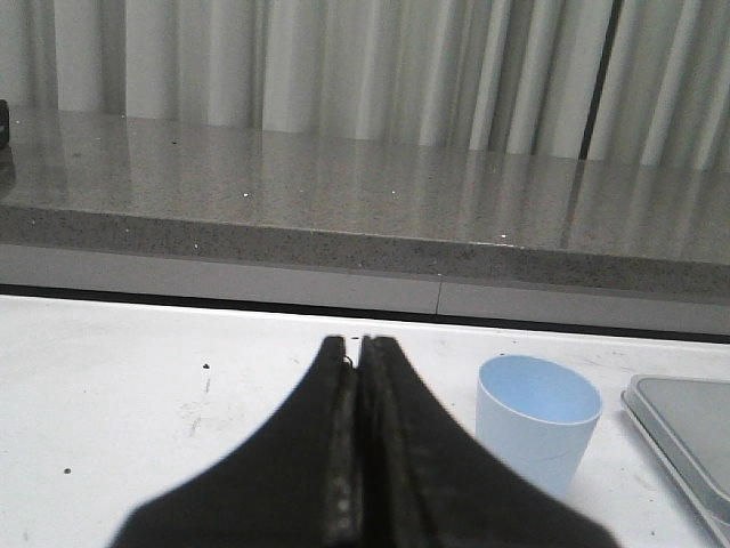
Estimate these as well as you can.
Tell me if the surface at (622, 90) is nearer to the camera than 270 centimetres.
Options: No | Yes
Yes
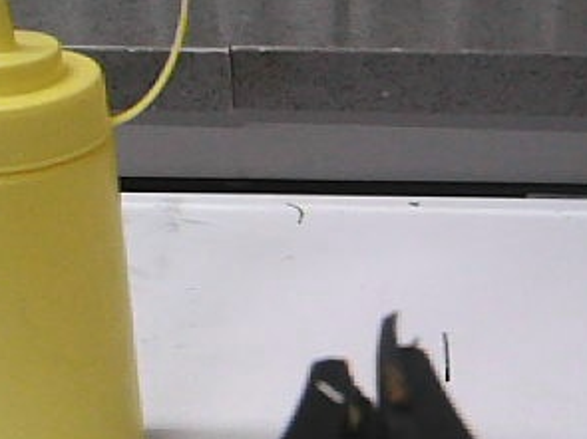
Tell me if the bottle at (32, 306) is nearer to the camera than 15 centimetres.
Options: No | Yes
No
